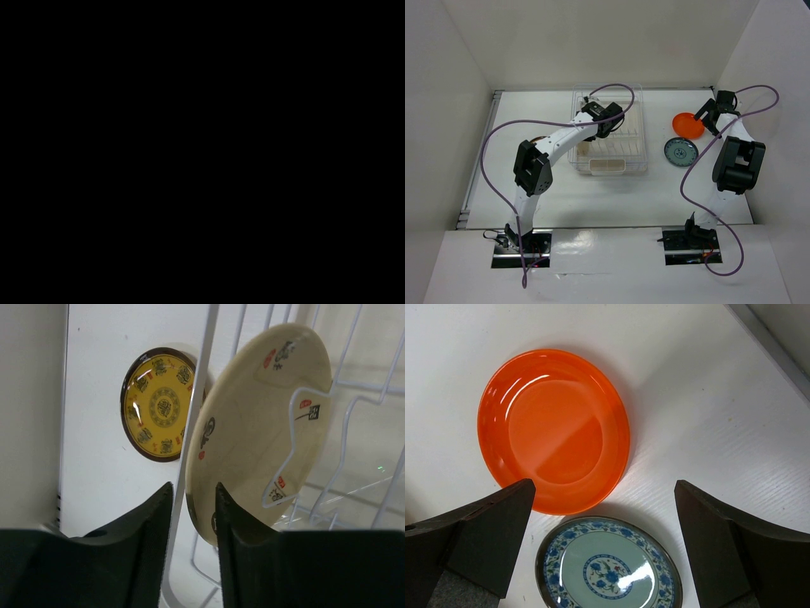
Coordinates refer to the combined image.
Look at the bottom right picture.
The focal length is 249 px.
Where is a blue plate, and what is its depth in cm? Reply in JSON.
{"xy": [607, 570], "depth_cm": 25.4}
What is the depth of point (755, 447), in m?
0.199
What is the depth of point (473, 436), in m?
0.263
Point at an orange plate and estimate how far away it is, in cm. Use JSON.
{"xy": [554, 427], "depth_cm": 23.2}
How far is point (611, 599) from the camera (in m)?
0.261
